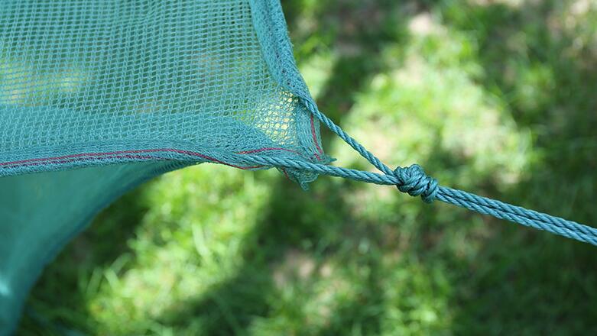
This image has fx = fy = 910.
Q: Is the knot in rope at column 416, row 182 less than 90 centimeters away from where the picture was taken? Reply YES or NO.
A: YES
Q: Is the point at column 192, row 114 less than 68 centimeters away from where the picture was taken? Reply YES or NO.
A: YES
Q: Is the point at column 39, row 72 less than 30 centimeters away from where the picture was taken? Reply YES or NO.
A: NO
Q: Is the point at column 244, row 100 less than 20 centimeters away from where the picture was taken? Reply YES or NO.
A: NO
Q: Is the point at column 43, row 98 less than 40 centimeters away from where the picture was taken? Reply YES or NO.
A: NO
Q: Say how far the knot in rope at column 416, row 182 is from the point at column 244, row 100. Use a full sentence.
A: In the real scene, the knot in rope at column 416, row 182 and the point at column 244, row 100 are separated by 10.9 centimeters, point to point.
